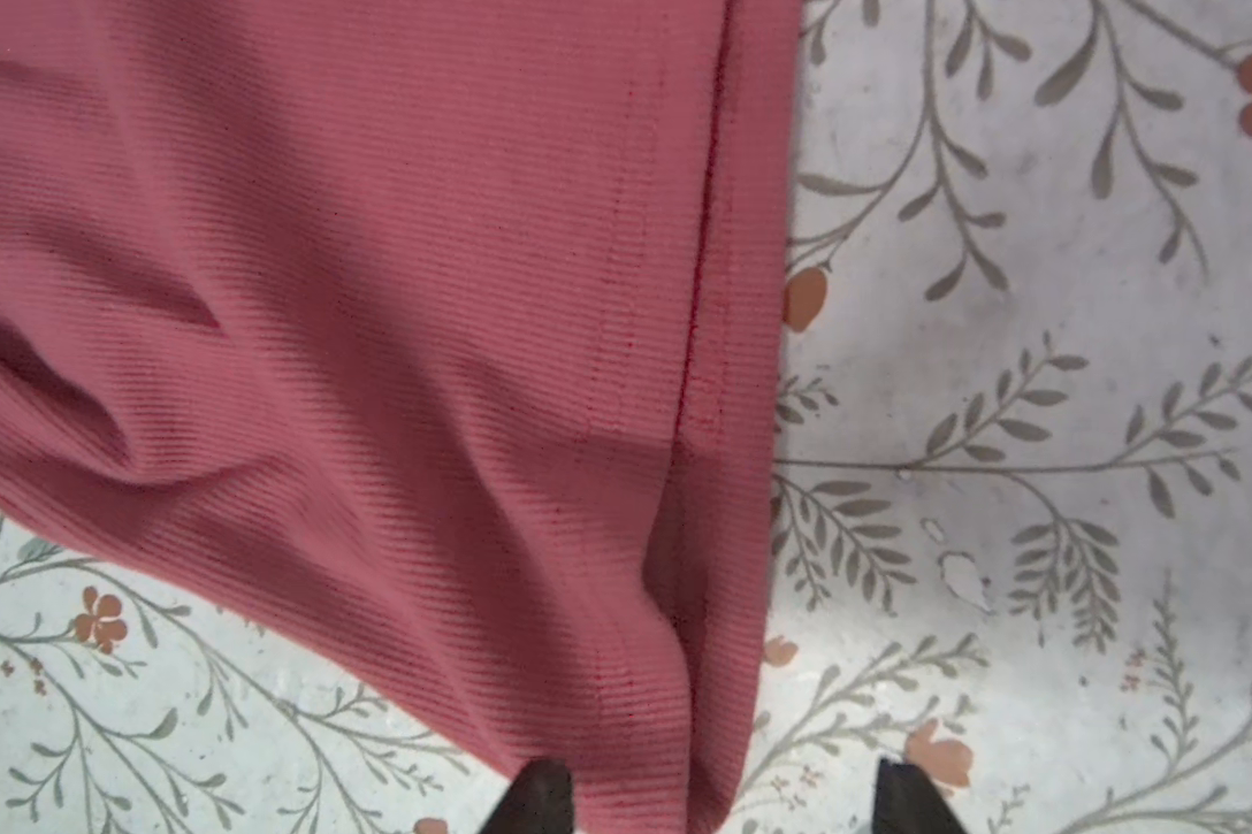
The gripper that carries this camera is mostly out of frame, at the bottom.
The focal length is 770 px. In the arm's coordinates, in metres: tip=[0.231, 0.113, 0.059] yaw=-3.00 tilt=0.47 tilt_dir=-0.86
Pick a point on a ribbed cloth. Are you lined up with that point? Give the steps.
Ribbed cloth: pixel (213, 62)
Spot straight below the gripper: (786, 639)
Offset right in the picture: about -0.106 m
Offset up in the picture: about 0.100 m
Picture right, in the arm's axes = (cos(yaw), sin(yaw)) = (cos(-3.00), sin(-3.00)) = (-0.990, -0.141)
Picture up, in the arm's axes = (-sin(yaw), cos(yaw)) = (0.141, -0.990)
Move = offset right * picture right + offset up * picture up = -0.106 * (-0.990, -0.141) + 0.100 * (0.141, -0.990) = (0.119, -0.084) m
Goal = tip + move = (0.231, 0.113) + (0.119, -0.084) = (0.350, 0.029) m
Length of the move = sqrt(0.119^2 + (-0.084)^2) = 0.146 m
Lined up (within 0.02 m)? 0.146 >= 0.02, so no
